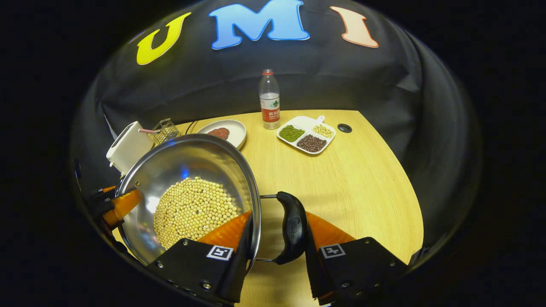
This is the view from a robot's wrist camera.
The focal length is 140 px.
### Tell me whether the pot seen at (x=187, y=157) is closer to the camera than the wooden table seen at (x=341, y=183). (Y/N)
Y

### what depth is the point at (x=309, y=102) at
52.4 centimetres

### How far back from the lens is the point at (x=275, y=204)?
27.5 centimetres

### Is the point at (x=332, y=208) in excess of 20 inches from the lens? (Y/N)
N

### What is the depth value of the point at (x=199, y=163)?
20.7 centimetres

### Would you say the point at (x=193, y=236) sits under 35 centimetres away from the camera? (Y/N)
Y

